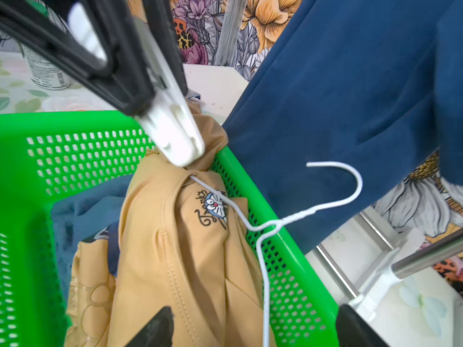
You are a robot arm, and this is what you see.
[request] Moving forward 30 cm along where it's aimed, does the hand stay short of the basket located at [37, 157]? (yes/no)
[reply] no
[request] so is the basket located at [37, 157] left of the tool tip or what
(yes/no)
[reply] yes
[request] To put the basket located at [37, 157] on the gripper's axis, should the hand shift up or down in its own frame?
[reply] up
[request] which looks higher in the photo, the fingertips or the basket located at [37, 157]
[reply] the basket located at [37, 157]
